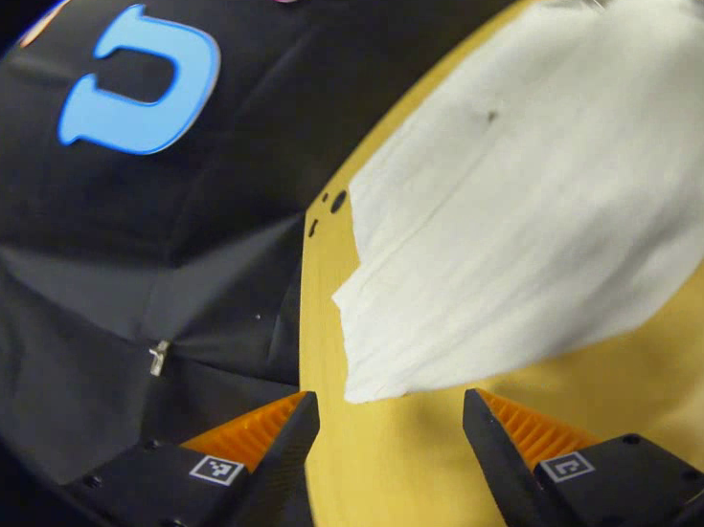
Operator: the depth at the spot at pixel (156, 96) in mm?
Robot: About 349 mm.
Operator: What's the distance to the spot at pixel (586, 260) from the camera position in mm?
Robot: It's about 142 mm away.
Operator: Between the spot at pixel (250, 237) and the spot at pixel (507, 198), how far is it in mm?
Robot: Around 588 mm.
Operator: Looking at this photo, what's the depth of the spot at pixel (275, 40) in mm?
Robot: It's 342 mm away.
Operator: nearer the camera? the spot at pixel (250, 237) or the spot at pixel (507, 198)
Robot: Going with the spot at pixel (507, 198).
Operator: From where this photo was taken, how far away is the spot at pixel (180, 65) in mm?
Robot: It's about 322 mm away.
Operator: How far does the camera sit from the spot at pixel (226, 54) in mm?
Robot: It's about 337 mm away.
